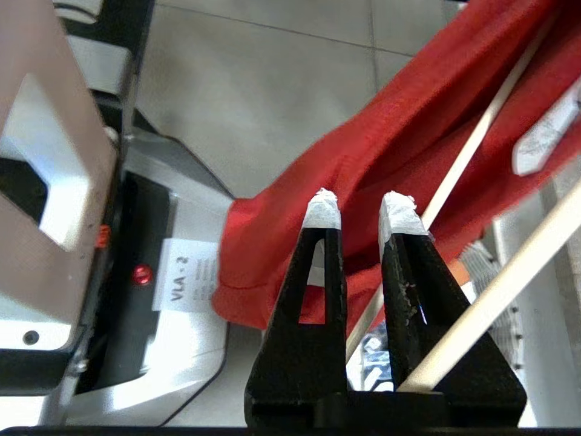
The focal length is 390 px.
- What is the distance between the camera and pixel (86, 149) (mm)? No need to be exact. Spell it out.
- Two hundred ninety-eight millimetres
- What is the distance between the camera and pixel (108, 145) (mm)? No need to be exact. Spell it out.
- Three hundred fifty millimetres
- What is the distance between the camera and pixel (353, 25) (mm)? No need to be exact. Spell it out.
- One thousand one hundred one millimetres
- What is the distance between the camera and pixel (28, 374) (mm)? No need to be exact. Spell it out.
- Three hundred five millimetres
